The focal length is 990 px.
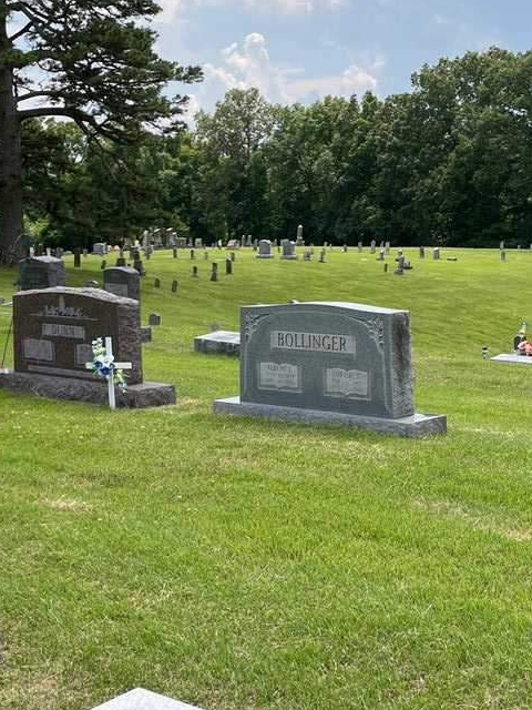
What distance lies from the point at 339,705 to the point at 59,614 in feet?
6.17

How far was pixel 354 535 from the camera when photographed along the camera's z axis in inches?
270

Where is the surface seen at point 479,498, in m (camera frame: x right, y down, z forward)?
(1.72, 1.16, 7.79)

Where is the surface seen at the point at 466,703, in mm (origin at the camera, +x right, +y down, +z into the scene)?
(903, 1573, 4282)

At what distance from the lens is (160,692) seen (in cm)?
451

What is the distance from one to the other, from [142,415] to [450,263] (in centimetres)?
3625

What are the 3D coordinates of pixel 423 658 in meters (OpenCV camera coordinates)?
(0.78, 1.51, 4.75)

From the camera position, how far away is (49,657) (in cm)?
493

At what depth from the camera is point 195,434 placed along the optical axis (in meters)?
10.7

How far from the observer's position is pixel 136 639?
5.07 metres

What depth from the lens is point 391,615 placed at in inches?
209

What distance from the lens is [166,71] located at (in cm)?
3328

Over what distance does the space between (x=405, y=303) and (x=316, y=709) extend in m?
29.6

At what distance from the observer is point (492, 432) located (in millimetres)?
10764

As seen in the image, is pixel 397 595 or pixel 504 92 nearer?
pixel 397 595

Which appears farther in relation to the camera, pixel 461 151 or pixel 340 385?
pixel 461 151

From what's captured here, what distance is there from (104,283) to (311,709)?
22160mm

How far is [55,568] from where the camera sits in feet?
20.7

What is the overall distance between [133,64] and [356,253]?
819 inches

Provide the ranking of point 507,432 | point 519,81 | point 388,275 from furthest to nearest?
point 519,81 → point 388,275 → point 507,432

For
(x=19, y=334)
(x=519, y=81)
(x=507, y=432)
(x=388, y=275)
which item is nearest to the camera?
(x=507, y=432)

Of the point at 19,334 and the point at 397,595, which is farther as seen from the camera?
the point at 19,334

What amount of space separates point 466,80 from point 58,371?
227 ft
